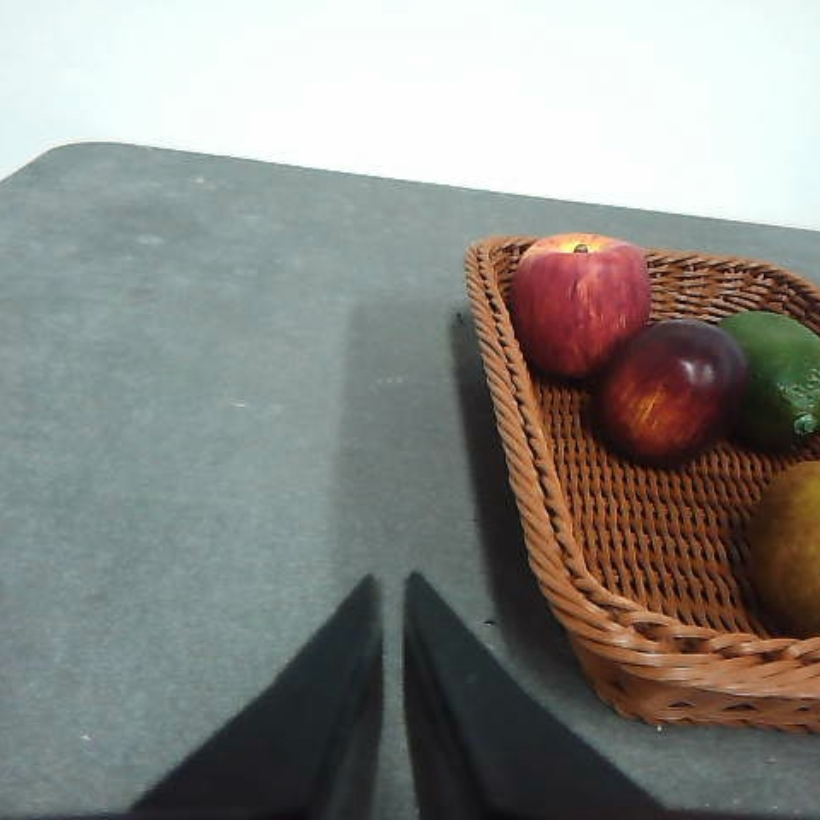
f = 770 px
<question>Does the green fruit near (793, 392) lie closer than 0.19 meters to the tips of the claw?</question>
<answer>no</answer>
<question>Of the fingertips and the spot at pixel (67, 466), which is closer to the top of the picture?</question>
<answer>the spot at pixel (67, 466)</answer>
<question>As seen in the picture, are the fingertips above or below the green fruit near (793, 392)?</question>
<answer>below</answer>
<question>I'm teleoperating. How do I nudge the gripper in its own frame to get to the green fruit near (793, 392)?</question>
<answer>right by 0.173 meters, then down by 0.040 meters, then forward by 0.216 meters</answer>
